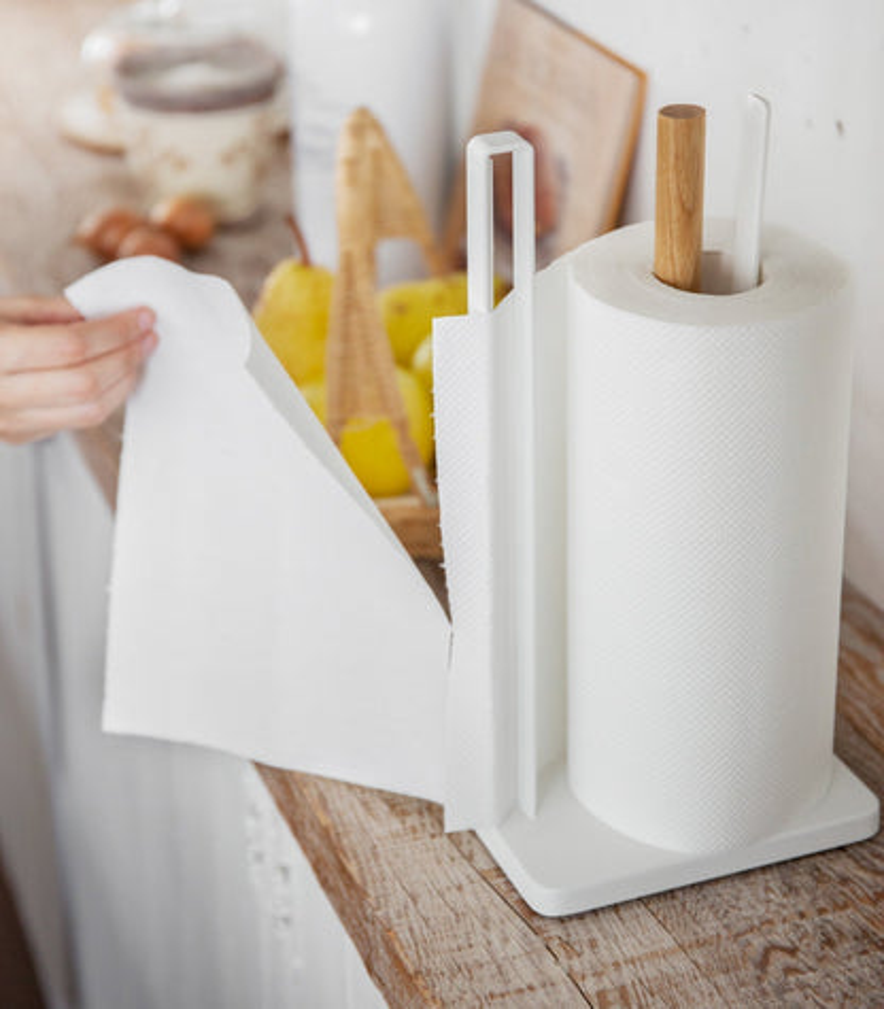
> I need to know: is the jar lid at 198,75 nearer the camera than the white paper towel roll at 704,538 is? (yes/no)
No.
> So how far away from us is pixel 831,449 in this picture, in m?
The camera is 0.93 m from pixel 831,449.
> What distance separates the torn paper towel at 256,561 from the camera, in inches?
About 41 in.
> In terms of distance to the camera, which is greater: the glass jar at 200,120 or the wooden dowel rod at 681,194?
The glass jar is more distant.
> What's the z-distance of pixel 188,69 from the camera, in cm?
Estimated at 160 cm.
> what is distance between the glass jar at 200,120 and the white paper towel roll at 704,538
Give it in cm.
It's about 75 cm.
